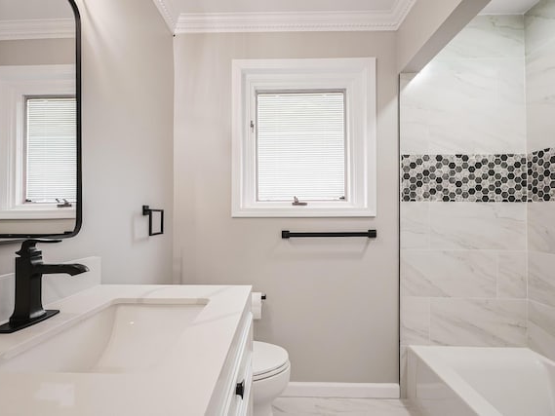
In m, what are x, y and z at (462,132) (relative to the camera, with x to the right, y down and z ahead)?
(1.11, -0.45, 2.23)

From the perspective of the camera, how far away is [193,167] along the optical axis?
225cm

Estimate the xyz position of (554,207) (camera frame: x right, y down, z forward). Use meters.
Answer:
(1.50, -0.01, 2.02)

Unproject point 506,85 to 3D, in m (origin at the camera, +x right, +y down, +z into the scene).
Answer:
(1.37, -0.74, 2.23)

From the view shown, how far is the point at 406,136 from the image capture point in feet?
7.27

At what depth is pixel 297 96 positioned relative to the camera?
7.72ft

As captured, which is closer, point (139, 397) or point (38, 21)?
point (139, 397)

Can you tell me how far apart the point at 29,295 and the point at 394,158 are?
6.44ft

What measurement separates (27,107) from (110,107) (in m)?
0.50

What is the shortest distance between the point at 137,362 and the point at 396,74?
2.08 metres

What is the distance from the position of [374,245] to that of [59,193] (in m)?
1.71

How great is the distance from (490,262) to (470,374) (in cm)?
65

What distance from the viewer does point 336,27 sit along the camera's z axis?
2.22m

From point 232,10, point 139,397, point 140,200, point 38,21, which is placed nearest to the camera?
point 139,397

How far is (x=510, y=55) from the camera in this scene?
2239 millimetres

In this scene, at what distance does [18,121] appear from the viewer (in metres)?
0.89

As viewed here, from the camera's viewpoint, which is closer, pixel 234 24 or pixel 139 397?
pixel 139 397

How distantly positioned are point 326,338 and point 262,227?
2.55ft

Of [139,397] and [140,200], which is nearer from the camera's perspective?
[139,397]

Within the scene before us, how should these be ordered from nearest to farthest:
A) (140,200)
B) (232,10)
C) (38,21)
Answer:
(38,21) < (140,200) < (232,10)

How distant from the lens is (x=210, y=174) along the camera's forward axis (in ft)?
7.36

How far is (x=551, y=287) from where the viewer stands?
2040mm

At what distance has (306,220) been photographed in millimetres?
2227
